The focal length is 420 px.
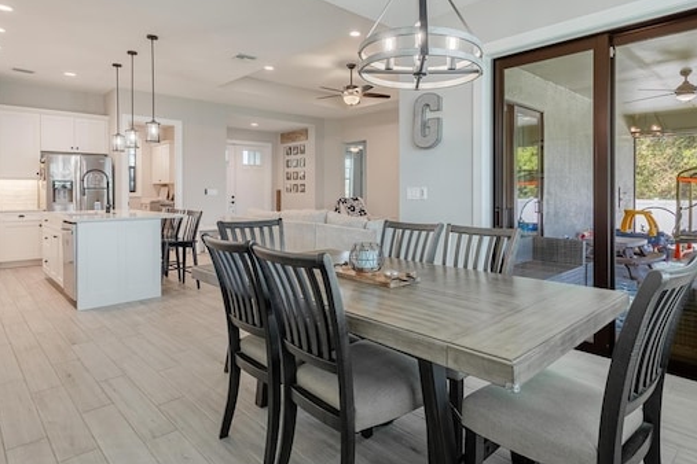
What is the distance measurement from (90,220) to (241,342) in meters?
3.04

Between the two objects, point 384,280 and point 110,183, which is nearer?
point 384,280

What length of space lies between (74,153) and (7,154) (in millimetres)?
843

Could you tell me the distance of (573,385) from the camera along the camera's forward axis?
4.78 feet

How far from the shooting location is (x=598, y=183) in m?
2.88

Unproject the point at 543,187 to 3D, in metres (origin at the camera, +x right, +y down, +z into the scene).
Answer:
(1.58, -0.36, 3.30)

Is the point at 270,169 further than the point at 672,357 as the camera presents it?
Yes

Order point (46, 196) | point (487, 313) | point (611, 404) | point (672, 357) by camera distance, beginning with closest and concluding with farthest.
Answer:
1. point (611, 404)
2. point (487, 313)
3. point (672, 357)
4. point (46, 196)

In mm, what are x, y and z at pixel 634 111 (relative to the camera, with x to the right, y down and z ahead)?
(1998, -840, 2818)

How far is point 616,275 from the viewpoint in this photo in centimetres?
290

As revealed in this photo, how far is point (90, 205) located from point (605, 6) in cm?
744

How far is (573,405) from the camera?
132 cm

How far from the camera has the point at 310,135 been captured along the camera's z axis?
31.3ft

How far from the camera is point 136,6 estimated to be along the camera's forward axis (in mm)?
3846

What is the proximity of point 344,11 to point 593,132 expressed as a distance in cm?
249

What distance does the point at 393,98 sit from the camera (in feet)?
24.0

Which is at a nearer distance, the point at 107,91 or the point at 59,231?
the point at 59,231

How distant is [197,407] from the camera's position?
2409mm

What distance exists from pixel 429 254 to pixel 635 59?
1.99 m

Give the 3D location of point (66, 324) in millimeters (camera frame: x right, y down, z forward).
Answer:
(-2501, 822, 3903)

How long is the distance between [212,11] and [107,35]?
1488 mm

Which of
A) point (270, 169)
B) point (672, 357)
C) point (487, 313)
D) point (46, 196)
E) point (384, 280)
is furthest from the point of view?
point (270, 169)

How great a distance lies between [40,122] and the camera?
22.3 feet
